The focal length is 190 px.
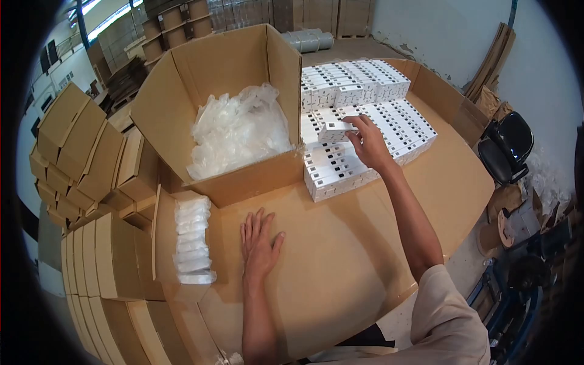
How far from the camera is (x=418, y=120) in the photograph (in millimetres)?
605

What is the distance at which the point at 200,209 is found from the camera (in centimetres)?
37.8

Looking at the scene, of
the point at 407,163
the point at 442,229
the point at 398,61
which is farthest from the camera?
the point at 398,61

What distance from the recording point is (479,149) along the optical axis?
3.669ft

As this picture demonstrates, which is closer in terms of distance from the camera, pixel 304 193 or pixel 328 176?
pixel 328 176

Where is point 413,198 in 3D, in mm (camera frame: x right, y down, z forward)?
(220, 58, 329)

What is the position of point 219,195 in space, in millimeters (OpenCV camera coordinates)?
(-208, 61, 421)

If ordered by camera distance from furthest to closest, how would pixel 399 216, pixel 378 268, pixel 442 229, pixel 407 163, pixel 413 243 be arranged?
1. pixel 407 163
2. pixel 442 229
3. pixel 378 268
4. pixel 399 216
5. pixel 413 243

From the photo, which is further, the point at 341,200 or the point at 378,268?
the point at 341,200

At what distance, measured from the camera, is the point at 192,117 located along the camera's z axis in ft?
1.52

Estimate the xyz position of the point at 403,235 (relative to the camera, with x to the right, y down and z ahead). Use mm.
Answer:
(209, 137, 336)

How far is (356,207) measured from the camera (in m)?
0.50

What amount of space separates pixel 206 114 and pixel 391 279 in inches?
26.05

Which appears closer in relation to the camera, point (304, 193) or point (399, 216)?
point (399, 216)

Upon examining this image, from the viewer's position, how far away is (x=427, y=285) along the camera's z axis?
23.3 centimetres

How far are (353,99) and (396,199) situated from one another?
38.8 cm

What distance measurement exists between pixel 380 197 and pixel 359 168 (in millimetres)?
124

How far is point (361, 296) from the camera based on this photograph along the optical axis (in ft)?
1.20

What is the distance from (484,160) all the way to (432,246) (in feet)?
4.99

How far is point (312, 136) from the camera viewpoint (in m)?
0.53

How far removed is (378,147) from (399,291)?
14.83 inches

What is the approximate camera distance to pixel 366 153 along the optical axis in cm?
37.4

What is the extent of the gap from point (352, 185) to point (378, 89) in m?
0.37
